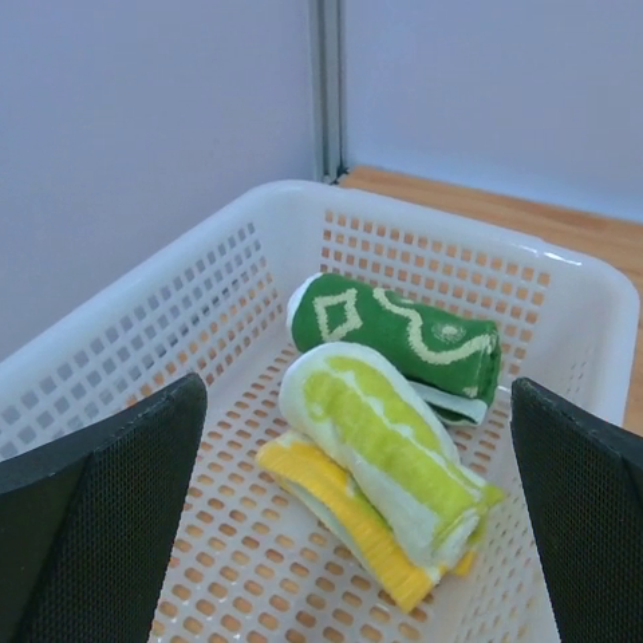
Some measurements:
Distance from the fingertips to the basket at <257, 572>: seven inches.
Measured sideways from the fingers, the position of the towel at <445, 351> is two inches to the right.
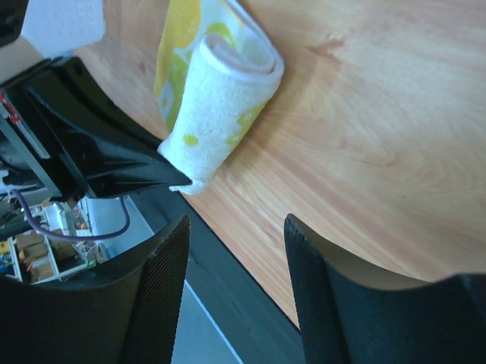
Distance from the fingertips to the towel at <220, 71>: three inches.
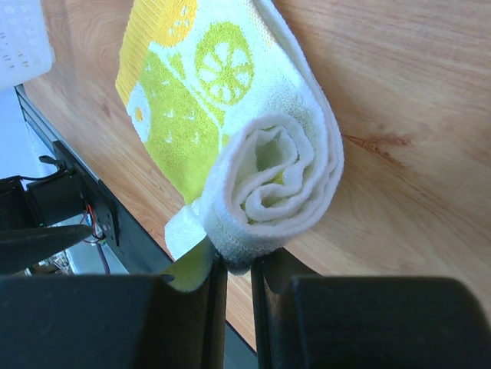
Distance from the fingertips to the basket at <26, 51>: thirteen inches.
